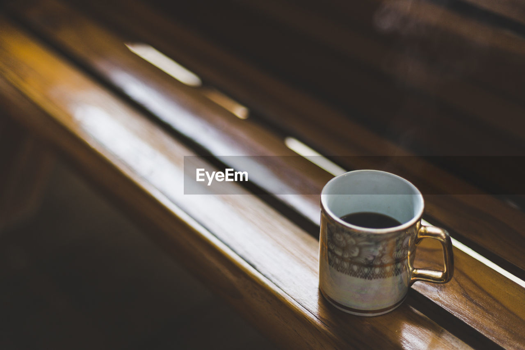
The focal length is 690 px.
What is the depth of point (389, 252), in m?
0.497
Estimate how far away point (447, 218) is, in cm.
63.3
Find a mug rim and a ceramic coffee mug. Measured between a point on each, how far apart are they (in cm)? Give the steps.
Mug rim: pixel (369, 229), depth ≈ 48.8 cm
Ceramic coffee mug: pixel (373, 250), depth ≈ 49.5 cm
Gap across the image ≈ 1.6 cm
Depth gap = 49.5 - 48.8 = 0.7 cm
Total distance = √(gap across the image² + depth gap²) = √(1.6² + 0.7²) = 1.7 cm
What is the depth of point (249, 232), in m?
0.626
